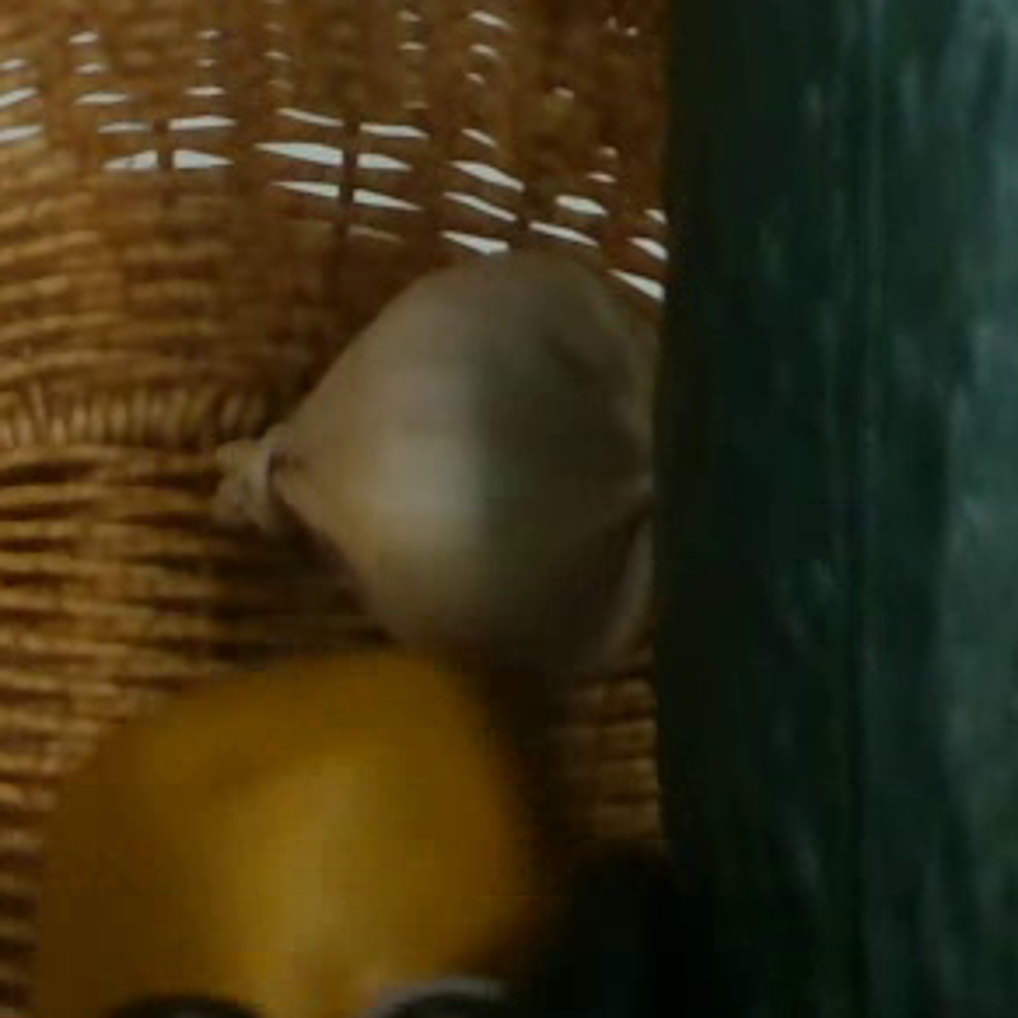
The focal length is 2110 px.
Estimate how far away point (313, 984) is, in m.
0.20
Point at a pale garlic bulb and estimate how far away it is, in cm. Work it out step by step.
Location: (470, 453)
Edges: (432, 649), (442, 271)
Apparent span = sqrt((442 - 432)**2 + (649 - 271)**2) = 378 px
True span ~ 4.2 cm
Depth = focal length * true span / apparent span = 2110 * 4.2 / 378 = 23.4 cm
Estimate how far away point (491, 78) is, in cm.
24.0
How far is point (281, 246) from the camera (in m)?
0.26
